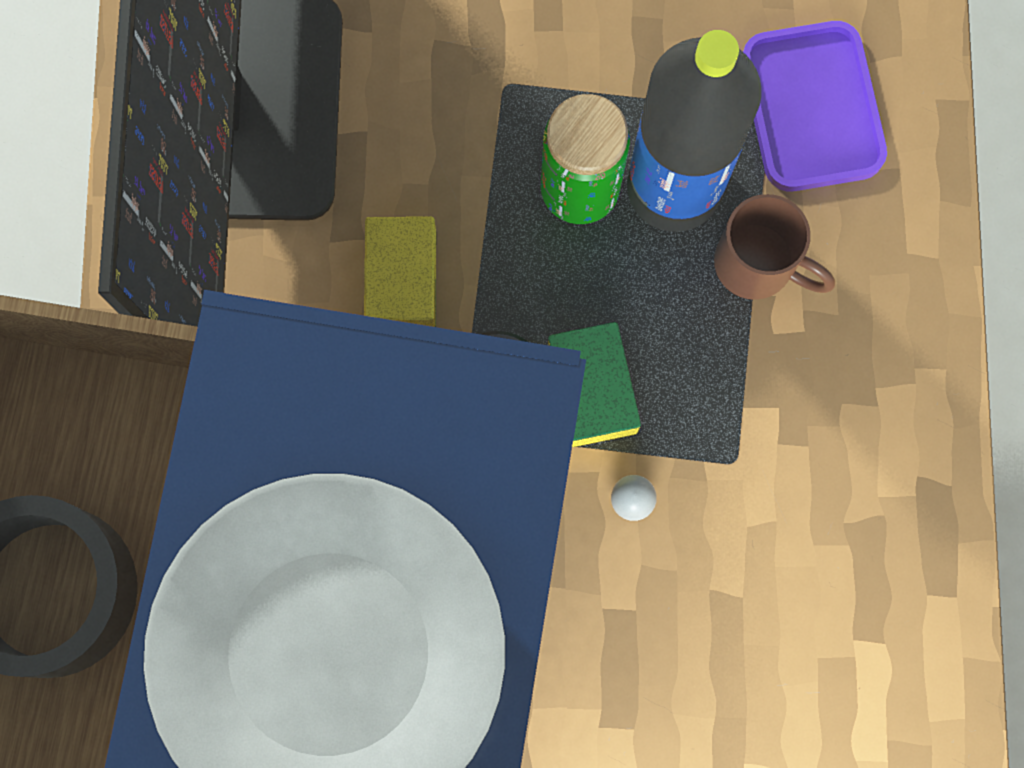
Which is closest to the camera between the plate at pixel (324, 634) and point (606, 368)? plate at pixel (324, 634)
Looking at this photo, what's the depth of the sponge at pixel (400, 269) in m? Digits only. 1.40
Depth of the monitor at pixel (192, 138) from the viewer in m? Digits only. 1.21
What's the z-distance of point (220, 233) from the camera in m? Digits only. 1.33
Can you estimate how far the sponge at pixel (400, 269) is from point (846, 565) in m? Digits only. 0.47
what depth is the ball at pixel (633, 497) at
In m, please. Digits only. 1.36
